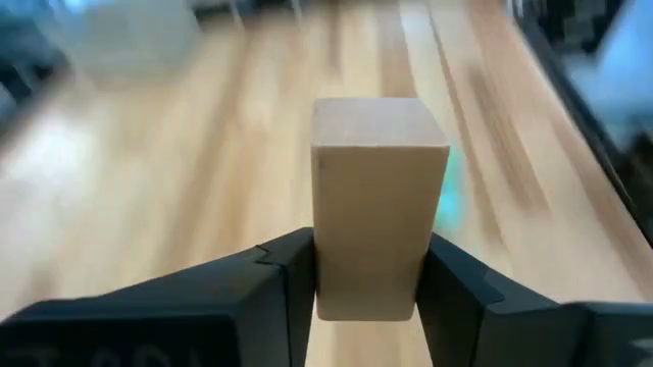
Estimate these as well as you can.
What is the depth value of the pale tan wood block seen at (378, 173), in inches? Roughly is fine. That's 3in.
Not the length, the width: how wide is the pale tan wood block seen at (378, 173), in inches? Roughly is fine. Something like 1in.
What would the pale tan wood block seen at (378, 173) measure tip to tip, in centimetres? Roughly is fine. 7cm, roughly.
